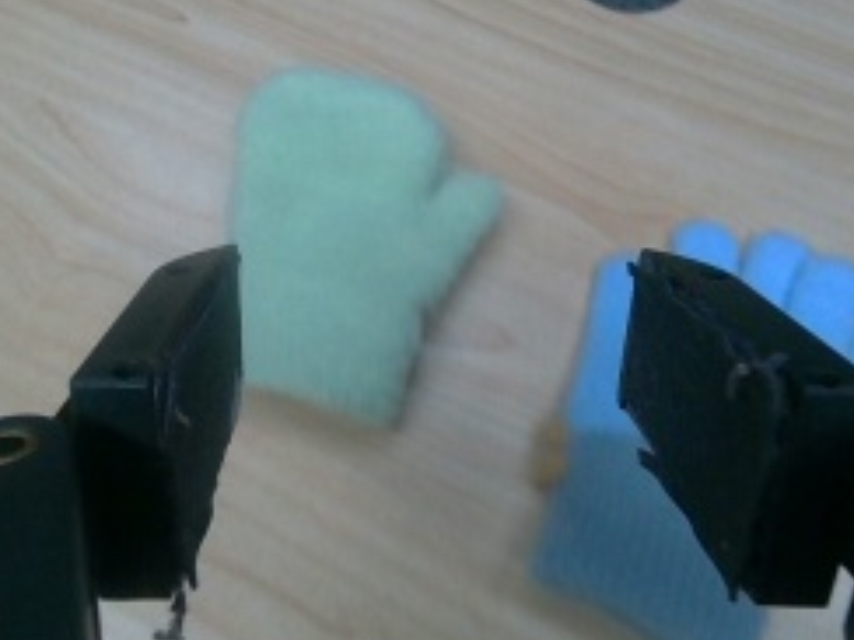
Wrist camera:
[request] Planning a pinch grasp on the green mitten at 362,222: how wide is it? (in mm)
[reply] Roughly 71mm.
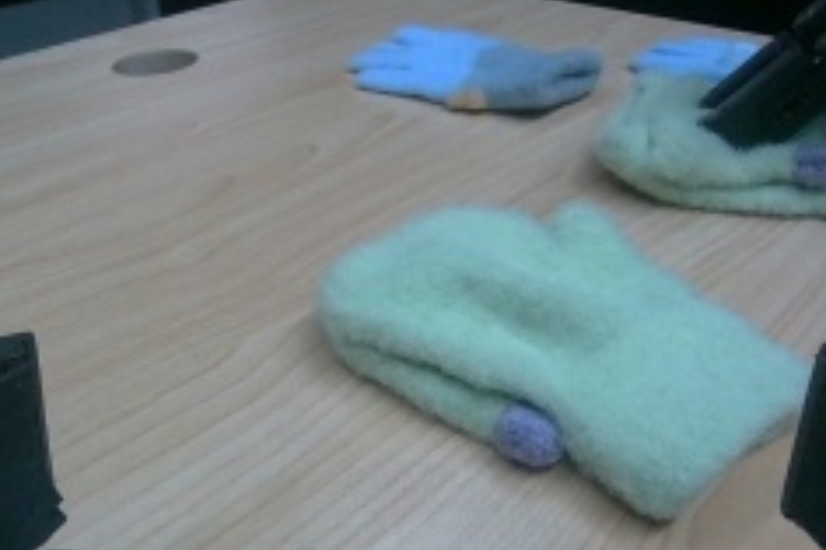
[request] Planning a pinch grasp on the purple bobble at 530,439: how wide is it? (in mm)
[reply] Roughly 15mm.
